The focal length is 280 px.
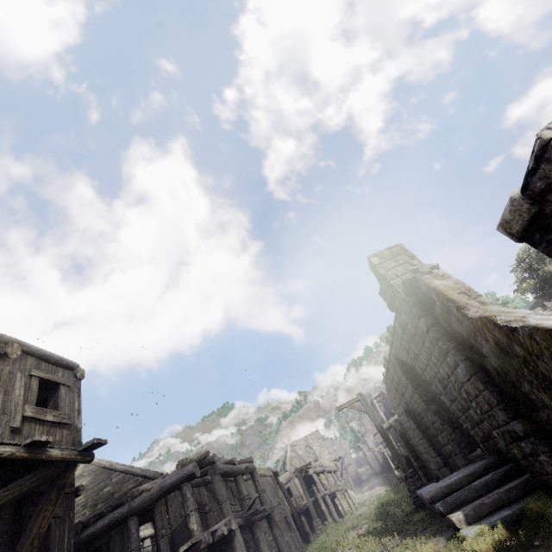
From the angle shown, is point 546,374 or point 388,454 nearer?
point 546,374

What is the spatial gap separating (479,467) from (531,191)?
8563 mm

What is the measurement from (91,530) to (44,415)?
690cm

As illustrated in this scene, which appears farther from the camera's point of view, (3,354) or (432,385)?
(432,385)

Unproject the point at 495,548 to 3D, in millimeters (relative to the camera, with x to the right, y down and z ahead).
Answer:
(3936, 4880, 4949)

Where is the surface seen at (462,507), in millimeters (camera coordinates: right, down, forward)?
(4736, 5873, 7000)

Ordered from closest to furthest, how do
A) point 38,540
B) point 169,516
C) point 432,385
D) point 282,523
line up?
point 38,540 → point 432,385 → point 169,516 → point 282,523

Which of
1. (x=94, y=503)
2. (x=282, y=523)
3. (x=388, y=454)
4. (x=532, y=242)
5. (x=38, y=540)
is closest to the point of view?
(x=532, y=242)

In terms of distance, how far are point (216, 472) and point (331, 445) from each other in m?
66.0

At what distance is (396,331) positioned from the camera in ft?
35.6

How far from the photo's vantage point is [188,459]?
11.6 meters

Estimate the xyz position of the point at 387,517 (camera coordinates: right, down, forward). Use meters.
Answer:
(5.19, 11.24, 12.83)

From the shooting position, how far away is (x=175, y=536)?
11.4 metres

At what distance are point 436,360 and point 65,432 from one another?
1096 centimetres

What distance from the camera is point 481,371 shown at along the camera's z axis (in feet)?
22.0

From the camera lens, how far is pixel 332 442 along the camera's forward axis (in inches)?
2685

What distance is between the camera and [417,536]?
7.90 metres

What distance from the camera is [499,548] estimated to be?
16.6 feet

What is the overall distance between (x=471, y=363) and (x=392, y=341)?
4.88 meters

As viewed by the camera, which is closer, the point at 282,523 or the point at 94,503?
the point at 94,503

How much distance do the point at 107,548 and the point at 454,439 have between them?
51.0 feet

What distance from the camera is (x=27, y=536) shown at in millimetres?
6891

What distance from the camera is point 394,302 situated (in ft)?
29.6
